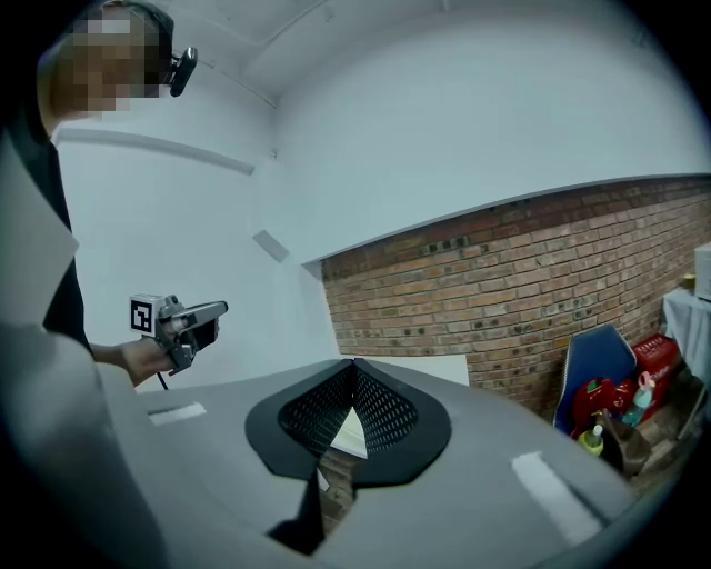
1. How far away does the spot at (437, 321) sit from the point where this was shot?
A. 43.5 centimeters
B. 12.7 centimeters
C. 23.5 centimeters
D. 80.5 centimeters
D. 80.5 centimeters
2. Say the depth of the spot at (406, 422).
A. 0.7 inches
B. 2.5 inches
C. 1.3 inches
B. 2.5 inches
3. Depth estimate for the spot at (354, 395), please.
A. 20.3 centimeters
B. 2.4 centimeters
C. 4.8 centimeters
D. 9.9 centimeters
D. 9.9 centimeters
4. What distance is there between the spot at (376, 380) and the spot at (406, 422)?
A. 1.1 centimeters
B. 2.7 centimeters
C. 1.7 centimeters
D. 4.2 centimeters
B. 2.7 centimeters
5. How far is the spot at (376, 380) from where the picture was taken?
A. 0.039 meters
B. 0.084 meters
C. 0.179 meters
B. 0.084 meters
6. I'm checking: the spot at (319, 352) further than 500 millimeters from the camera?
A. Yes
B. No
A. Yes
